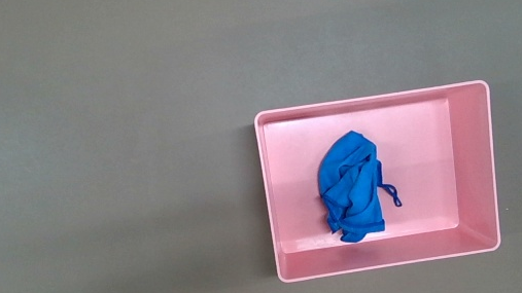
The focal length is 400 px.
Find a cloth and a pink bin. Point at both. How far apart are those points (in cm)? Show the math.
Cloth: pixel (351, 170), depth ~ 59.9 cm
Pink bin: pixel (431, 134), depth ~ 63.3 cm
Gap in the image plane ~ 14.7 cm
Depth gap = 63.3 - 59.9 = 3.4 cm
Straight-line distance = sqrt(gap in the image plane**2 + depth gap**2) = sqrt(14.7**2 + 3.4**2) = 15.1 cm
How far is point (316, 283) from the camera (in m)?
0.661
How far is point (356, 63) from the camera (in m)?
0.611
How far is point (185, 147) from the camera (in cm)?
62.4
